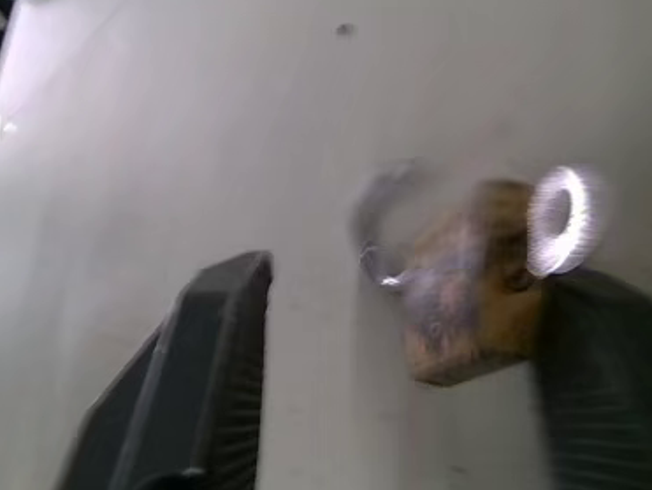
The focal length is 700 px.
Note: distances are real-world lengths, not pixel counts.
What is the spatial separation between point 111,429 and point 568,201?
5.9 centimetres

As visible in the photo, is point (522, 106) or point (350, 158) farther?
point (350, 158)

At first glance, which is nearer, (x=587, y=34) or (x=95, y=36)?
(x=587, y=34)

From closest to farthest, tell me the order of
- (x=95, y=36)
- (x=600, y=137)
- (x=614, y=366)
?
(x=614, y=366) → (x=600, y=137) → (x=95, y=36)

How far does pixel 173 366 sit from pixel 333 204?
7.7 centimetres

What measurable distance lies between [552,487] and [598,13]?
0.220 feet

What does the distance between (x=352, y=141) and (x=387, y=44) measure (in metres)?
0.021

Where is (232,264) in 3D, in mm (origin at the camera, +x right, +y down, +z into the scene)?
(-13, 3, 94)

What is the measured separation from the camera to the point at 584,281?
8.4 cm

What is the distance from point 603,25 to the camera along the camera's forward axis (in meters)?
0.101

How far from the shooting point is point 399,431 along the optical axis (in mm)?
111

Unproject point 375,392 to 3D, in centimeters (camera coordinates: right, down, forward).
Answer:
(0.8, 2.5, 11.6)

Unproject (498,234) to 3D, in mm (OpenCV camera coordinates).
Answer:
(22, -1, 92)

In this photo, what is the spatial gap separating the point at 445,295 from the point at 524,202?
0.016 meters

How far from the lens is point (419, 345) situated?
0.328 feet

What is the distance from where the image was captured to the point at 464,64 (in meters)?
0.123

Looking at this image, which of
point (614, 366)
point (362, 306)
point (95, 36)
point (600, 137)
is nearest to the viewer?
point (614, 366)

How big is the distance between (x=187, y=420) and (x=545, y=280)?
0.160 feet

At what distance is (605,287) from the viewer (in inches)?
3.22

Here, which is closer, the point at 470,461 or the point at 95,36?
the point at 470,461

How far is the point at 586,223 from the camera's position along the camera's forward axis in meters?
0.085

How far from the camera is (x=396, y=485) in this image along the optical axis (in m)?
0.109

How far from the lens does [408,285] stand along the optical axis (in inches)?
4.37
